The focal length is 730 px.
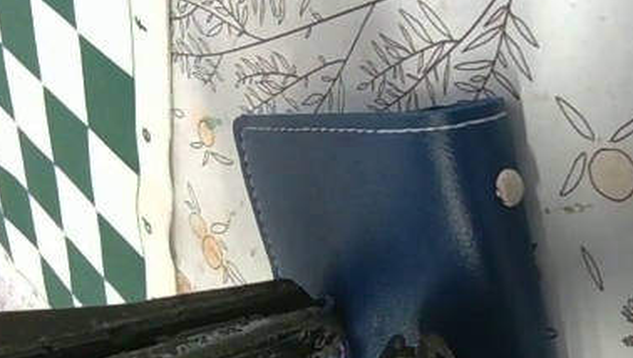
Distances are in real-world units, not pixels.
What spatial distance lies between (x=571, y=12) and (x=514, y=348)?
0.060 m

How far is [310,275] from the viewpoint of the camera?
0.562 feet

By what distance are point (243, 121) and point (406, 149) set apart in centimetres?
5.4

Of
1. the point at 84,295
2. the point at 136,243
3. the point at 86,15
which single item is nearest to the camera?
the point at 86,15

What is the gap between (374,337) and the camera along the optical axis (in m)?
0.159

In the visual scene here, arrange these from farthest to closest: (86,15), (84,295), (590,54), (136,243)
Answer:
(84,295)
(136,243)
(86,15)
(590,54)

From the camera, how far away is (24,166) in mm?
359

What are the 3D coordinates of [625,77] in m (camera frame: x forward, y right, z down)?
(0.109, 0.048, -0.016)

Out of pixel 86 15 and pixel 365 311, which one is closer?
pixel 365 311

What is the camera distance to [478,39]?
131 millimetres

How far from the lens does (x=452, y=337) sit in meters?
0.138

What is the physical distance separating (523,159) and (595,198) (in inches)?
0.62

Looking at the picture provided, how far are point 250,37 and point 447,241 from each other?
8.2cm

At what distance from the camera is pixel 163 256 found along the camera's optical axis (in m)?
0.267

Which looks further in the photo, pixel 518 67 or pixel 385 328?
pixel 385 328

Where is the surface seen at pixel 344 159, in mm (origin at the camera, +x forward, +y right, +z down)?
(148, 6, -4)

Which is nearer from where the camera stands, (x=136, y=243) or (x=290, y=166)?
(x=290, y=166)

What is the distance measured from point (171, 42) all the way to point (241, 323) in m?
0.100

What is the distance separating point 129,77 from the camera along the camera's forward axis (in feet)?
0.802

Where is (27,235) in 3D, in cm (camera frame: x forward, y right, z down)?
(39.6, -14.6, 3.0)

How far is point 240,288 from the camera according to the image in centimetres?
15.8

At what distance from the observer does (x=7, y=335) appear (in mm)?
135
